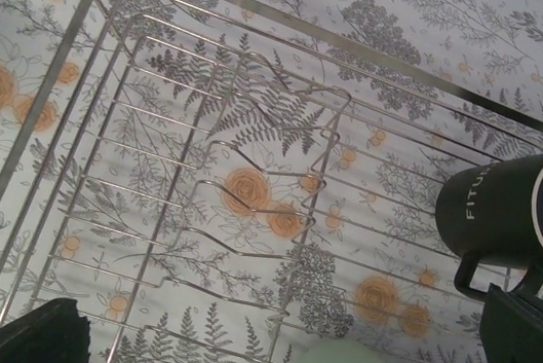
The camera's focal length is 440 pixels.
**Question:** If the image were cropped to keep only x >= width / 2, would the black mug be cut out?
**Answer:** no

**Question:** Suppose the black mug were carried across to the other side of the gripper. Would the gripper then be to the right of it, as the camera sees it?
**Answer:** yes

